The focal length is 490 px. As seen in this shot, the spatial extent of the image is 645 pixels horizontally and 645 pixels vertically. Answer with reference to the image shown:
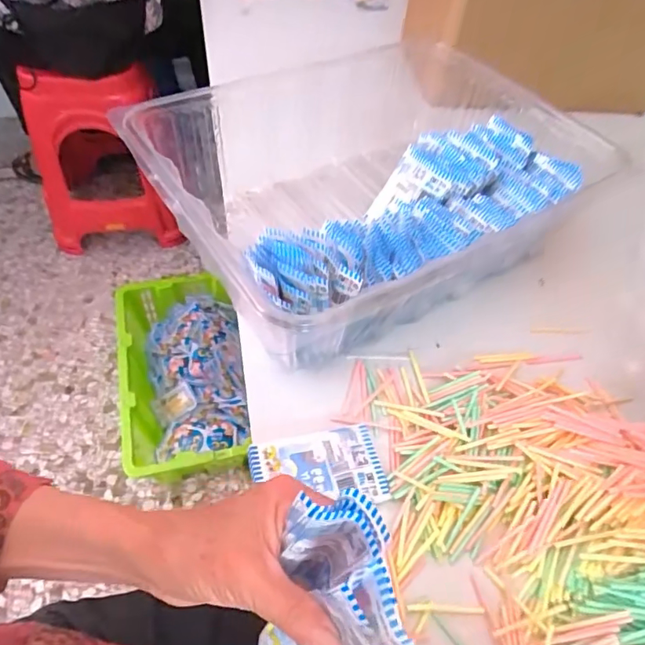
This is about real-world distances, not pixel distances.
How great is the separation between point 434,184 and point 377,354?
20.0cm

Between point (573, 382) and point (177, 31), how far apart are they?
107.4cm

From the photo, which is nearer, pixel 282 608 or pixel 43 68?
pixel 282 608

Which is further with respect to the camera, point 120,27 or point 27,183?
point 27,183

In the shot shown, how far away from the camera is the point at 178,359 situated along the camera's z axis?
3.618ft

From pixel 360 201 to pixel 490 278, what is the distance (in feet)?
0.617

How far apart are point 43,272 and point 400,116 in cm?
105.6

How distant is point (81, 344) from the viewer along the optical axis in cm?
121.6

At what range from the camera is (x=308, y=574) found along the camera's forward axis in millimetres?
274

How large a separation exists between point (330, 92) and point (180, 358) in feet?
2.281

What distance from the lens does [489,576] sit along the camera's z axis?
376 mm

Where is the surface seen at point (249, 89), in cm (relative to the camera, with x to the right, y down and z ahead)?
(-8.2, -26.4, 56.0)

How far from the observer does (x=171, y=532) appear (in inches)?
10.53

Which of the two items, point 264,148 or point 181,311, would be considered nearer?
point 264,148

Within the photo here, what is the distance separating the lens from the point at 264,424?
0.435m

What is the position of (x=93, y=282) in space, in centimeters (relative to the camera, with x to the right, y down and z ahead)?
(-62.9, -10.9, 135.8)

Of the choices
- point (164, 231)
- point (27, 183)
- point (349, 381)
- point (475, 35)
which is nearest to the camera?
point (349, 381)

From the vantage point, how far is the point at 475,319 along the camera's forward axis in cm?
54.7

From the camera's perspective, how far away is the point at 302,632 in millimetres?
242

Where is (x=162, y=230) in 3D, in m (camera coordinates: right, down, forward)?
(-0.428, -0.246, 1.319)

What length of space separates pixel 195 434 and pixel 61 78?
2.653 feet

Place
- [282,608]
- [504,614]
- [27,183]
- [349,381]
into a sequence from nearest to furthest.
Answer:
1. [282,608]
2. [504,614]
3. [349,381]
4. [27,183]

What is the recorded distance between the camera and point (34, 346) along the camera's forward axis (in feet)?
3.926
